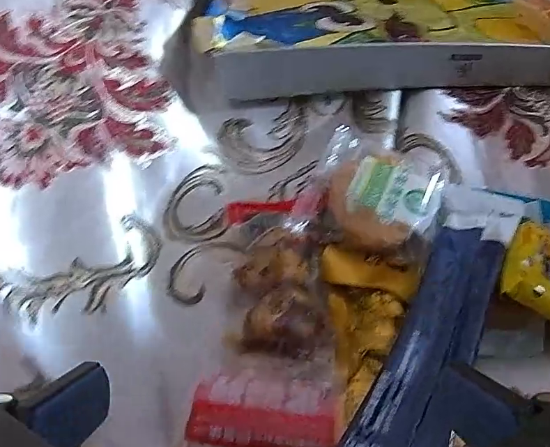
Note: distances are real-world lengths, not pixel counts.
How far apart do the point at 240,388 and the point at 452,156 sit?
184 millimetres

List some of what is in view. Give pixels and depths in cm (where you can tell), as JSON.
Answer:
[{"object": "flowered cloth", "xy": [47, 202], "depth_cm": 26.1}, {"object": "grey tray", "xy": [430, 68], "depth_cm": 32.2}, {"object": "long blue packet", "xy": [438, 337], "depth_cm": 20.3}, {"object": "red-and-clear bag", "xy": [270, 371]}]

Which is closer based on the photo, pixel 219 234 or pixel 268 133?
pixel 219 234

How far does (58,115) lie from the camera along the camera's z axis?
29.9 centimetres

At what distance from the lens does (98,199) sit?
27.4 centimetres

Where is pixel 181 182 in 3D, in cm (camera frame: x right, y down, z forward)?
(-5.7, -2.5, 31.5)

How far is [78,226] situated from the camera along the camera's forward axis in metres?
0.26

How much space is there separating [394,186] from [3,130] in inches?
8.75

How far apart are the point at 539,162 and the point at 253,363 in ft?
0.72

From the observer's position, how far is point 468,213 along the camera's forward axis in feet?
0.80

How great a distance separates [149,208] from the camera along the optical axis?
295 millimetres

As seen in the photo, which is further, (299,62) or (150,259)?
(299,62)

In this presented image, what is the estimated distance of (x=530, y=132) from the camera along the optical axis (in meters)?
0.30

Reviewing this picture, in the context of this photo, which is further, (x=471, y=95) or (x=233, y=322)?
(x=471, y=95)

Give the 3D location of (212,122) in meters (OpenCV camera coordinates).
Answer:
(-0.043, -0.070, 0.350)

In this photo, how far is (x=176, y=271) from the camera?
0.26 metres

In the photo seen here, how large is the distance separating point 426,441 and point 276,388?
0.211 feet

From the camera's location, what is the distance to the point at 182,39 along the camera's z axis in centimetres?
37.2
